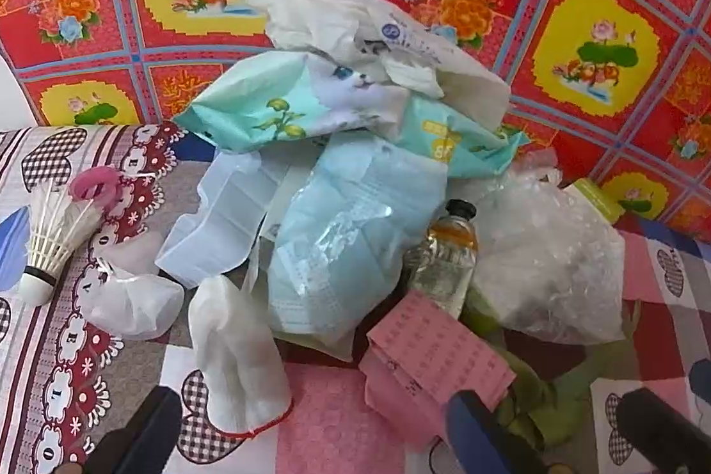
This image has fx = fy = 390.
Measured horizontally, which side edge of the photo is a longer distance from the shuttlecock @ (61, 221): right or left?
Right.
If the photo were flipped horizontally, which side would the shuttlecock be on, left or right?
Right.
